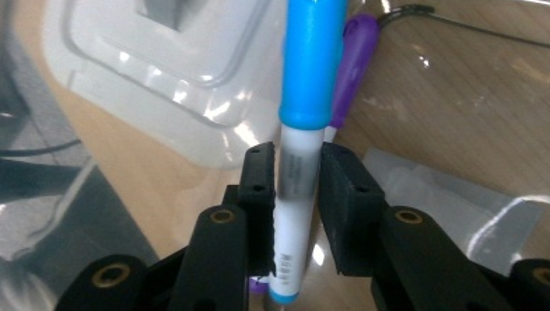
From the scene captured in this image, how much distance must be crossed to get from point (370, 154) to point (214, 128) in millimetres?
78

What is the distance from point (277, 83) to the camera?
0.478 feet

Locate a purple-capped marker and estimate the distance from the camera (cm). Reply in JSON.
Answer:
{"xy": [354, 59], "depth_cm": 12.6}

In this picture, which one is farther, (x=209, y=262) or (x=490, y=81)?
(x=490, y=81)

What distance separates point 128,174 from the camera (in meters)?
0.18

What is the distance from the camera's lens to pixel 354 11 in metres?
0.14

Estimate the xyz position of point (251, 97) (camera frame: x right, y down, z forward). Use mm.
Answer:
(-12, -29, 150)

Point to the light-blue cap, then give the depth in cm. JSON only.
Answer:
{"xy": [309, 80], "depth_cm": 8.7}

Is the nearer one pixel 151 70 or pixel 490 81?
pixel 490 81

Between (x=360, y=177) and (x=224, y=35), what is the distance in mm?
108

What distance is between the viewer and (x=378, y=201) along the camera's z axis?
0.240 ft

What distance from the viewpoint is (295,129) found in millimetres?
93

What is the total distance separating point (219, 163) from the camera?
159 mm

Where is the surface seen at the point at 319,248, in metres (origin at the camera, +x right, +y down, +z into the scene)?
(0.022, 0.046, 0.152)

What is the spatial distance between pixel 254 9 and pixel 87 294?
13.5 centimetres

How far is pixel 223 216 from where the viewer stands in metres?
0.07

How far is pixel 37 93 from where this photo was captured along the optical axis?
0.20m

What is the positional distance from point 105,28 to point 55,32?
37mm

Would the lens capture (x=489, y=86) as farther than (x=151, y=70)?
No
